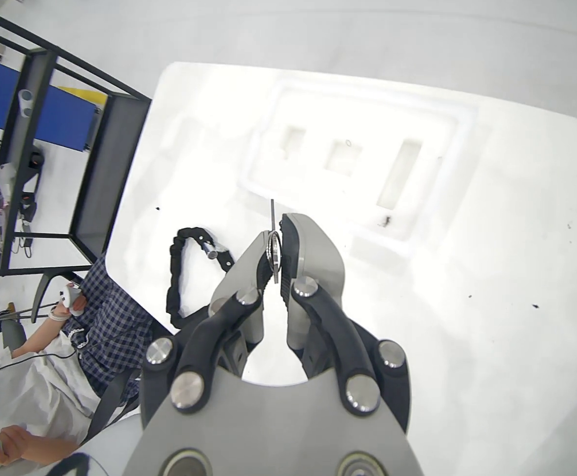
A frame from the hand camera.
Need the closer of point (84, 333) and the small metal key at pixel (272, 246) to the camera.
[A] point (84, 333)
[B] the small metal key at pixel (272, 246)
B
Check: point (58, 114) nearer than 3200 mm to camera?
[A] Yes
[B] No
A
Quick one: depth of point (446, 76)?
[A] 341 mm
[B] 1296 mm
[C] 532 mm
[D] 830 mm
D
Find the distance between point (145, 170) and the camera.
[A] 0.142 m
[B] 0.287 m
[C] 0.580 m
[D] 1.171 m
C
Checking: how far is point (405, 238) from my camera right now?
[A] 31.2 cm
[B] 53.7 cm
A
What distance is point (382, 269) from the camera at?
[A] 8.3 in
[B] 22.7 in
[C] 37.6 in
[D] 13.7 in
D
